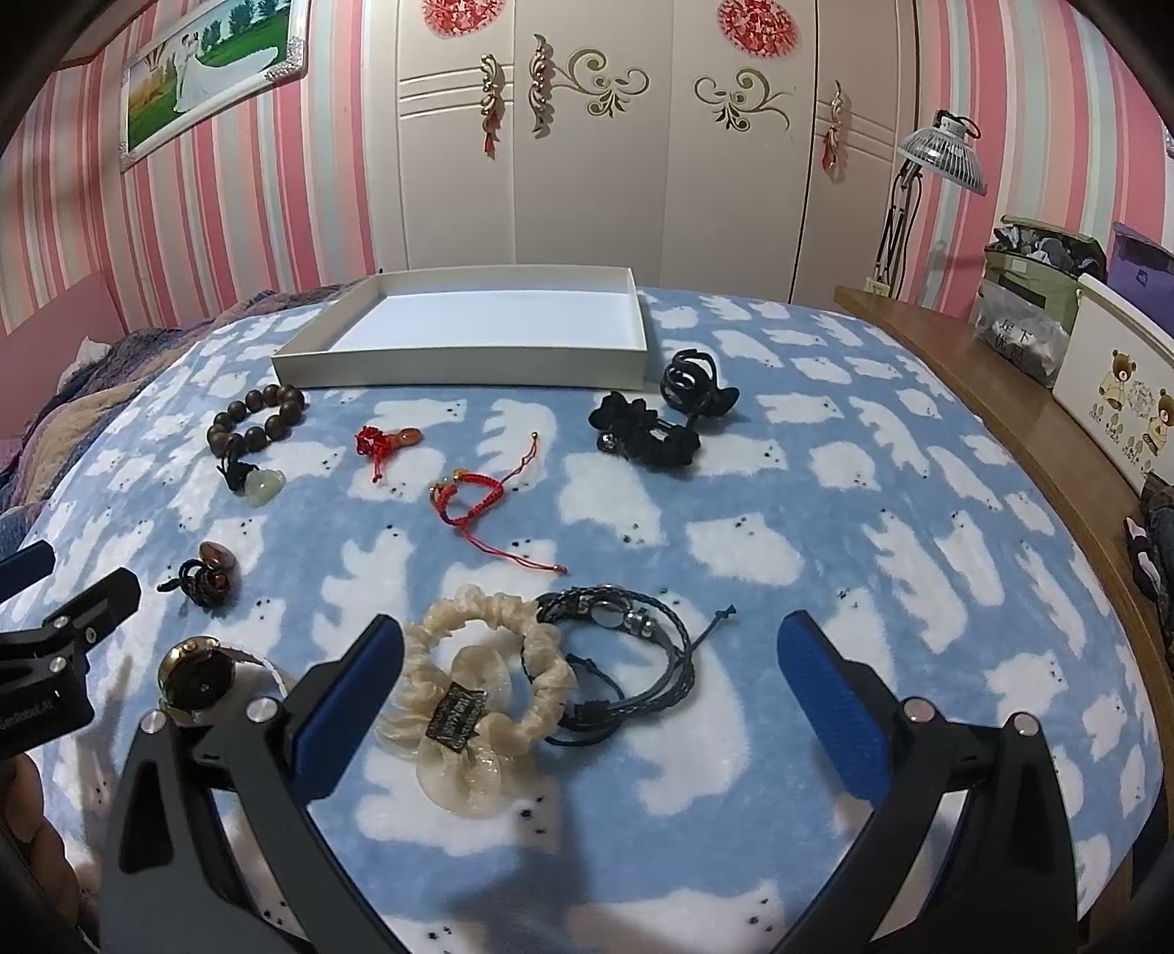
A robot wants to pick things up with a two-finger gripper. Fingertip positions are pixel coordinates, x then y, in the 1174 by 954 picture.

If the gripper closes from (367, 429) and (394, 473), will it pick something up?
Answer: Yes

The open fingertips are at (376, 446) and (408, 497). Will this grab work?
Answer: No

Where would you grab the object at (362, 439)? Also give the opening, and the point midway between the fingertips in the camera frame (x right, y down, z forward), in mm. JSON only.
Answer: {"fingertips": [[353, 442], [403, 451]], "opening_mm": 43, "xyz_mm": [-137, -23, 270]}

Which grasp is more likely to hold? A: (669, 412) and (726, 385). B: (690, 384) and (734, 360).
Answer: A

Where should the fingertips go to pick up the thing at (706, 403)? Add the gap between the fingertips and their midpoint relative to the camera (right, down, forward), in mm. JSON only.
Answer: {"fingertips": [[646, 383], [750, 404]], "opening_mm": 77, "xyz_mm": [80, -64, 315]}

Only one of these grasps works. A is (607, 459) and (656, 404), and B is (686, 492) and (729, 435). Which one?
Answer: A

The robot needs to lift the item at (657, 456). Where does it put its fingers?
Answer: [[619, 462], [667, 410]]

